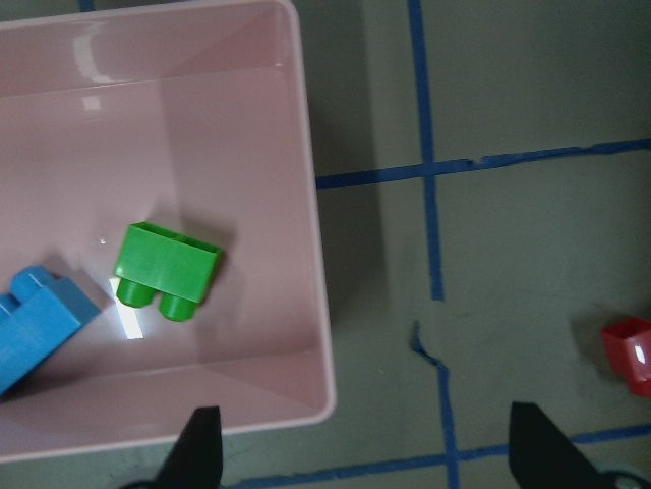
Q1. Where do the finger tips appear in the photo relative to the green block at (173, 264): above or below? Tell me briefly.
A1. The finger tips appear below the green block at (173, 264) in the photo.

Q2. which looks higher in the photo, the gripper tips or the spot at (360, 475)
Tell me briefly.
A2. The gripper tips are higher in the photo.

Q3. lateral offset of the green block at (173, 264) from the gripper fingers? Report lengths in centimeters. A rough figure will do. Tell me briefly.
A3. Looks like 12 cm left.

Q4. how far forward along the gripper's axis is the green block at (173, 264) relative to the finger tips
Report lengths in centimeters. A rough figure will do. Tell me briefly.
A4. 17 cm.

